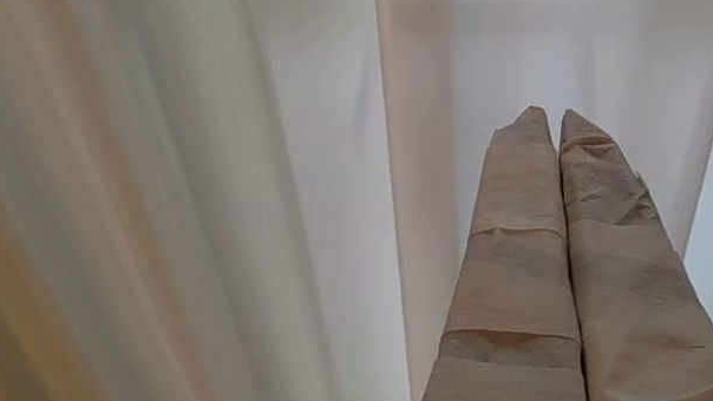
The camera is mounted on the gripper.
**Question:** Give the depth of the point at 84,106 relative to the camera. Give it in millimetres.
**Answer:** 640 mm

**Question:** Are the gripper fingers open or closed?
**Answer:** Closed or nearly closed

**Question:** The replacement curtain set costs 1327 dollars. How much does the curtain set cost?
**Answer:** 1327 dollars

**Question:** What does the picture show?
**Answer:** Two gripper fingers wrapped in brown tape are in front of blurry, pale, curtain-like vertical folds.

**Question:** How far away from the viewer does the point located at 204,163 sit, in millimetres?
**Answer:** 672 mm

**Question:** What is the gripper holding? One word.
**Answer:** Nothing

